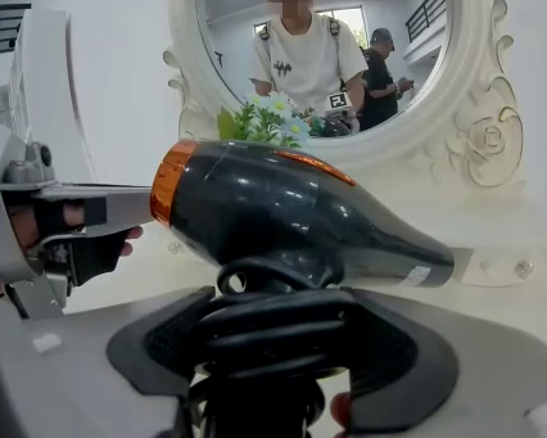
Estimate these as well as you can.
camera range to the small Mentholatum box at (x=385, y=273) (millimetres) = Small Mentholatum box not visible.
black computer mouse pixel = Not in view.
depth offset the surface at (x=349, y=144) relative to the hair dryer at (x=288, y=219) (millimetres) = 169
